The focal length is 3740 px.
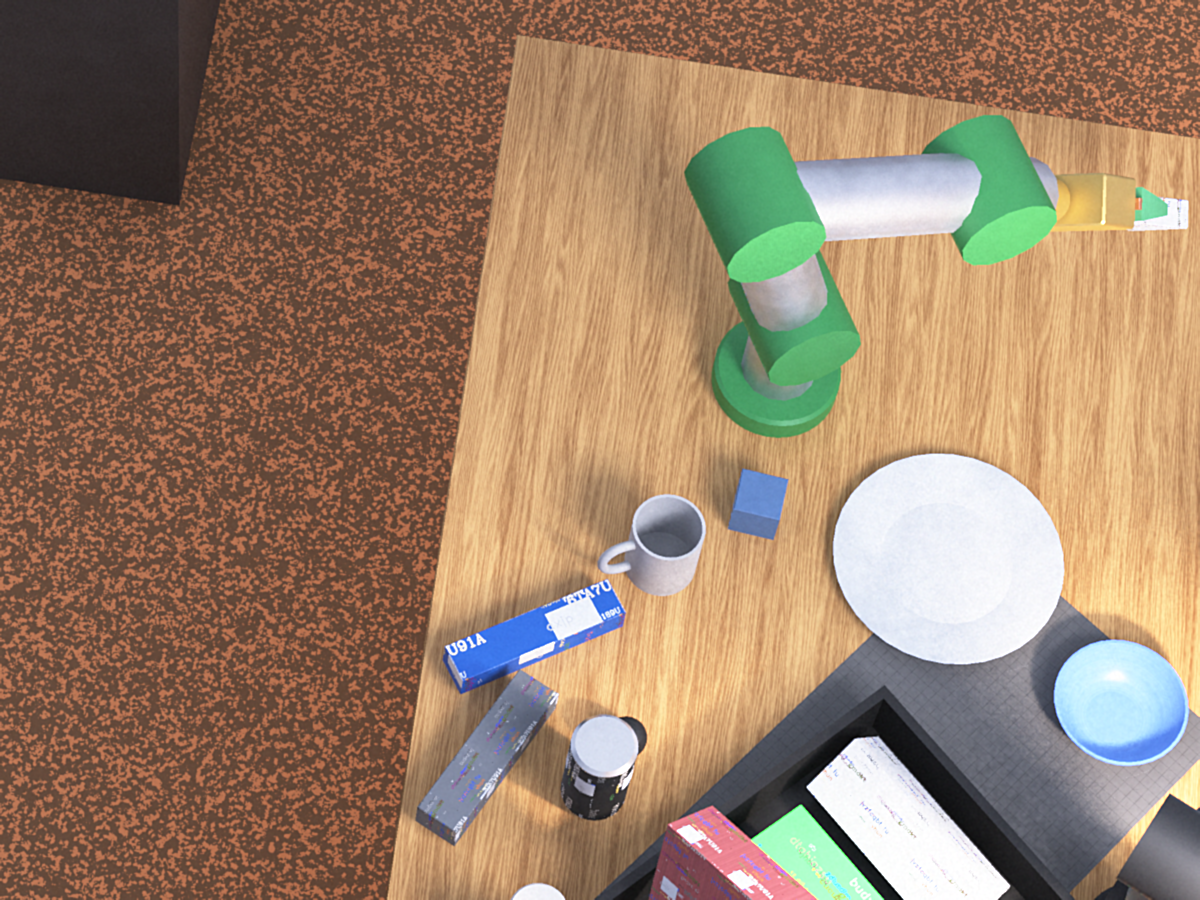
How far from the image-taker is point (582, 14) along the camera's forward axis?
5060 mm

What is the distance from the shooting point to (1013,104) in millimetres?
5061

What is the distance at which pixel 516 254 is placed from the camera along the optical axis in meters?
4.023

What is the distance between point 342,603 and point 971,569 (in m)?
1.015

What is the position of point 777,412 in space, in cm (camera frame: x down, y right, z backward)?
(-3.9, 18.6, -392.5)

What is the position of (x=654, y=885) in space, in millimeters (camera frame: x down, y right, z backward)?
(416, 52, -3576)

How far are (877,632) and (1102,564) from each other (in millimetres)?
263

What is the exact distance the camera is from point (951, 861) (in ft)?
11.964

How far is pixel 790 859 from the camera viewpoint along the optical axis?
3.614 m

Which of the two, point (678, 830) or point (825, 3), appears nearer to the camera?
point (678, 830)

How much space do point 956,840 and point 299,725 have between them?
1.125 meters

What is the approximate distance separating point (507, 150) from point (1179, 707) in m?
0.947

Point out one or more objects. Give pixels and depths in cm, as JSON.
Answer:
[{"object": "bowl", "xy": [1121, 702], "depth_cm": 384.2}, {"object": "plate", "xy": [948, 558], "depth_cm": 389.9}]

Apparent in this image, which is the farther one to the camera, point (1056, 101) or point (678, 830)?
point (1056, 101)

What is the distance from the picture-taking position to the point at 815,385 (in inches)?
155.27

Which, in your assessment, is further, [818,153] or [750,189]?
[818,153]

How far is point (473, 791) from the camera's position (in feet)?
12.112

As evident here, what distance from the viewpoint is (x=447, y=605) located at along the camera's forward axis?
3.824m
